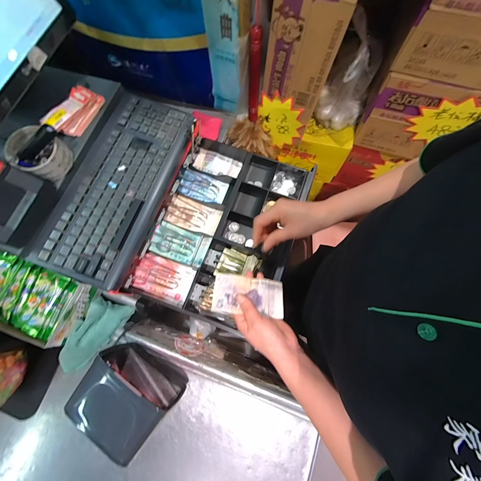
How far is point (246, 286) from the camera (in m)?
0.388
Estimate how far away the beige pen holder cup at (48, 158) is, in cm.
42.7
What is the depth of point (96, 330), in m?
0.445
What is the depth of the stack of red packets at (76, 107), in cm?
46.6
